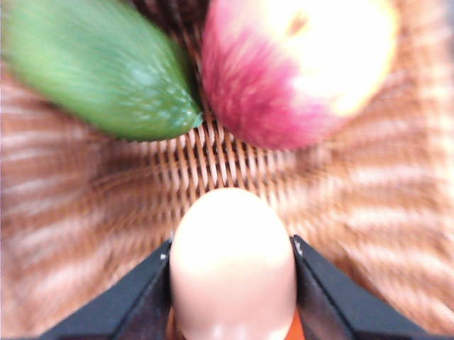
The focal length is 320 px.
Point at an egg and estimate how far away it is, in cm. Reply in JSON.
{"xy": [234, 275], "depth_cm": 9.4}
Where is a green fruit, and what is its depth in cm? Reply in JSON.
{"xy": [89, 53], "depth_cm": 11.5}
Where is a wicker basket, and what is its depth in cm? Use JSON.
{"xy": [92, 200], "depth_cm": 16.3}
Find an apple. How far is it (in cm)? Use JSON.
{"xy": [292, 67], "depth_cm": 10.5}
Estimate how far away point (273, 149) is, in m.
0.145
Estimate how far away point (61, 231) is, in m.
0.144
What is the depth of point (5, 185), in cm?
12.4
